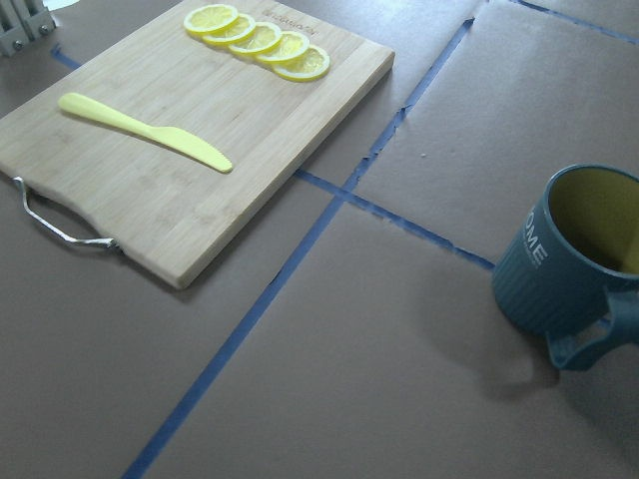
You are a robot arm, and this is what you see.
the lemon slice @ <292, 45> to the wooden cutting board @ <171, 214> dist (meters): 0.228
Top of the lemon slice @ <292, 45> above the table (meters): 0.025
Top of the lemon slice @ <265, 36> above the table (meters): 0.025
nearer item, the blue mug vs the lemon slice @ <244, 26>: blue mug
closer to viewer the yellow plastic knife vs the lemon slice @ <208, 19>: yellow plastic knife
